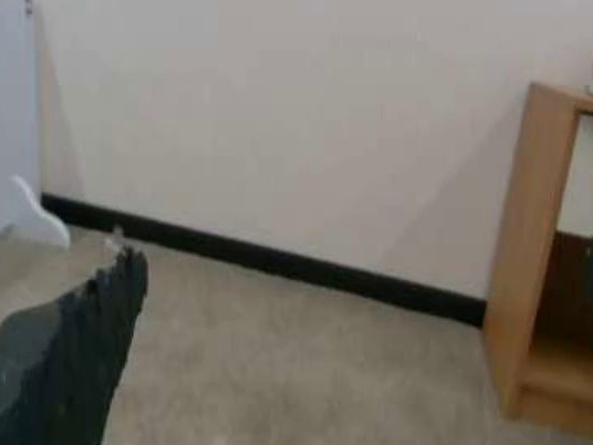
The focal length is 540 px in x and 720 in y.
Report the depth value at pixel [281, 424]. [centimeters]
85.5cm
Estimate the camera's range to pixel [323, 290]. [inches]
50.5in
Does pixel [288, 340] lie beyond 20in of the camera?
yep
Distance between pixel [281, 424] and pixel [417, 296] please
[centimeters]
52.0cm
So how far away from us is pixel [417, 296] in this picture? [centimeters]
125.6cm
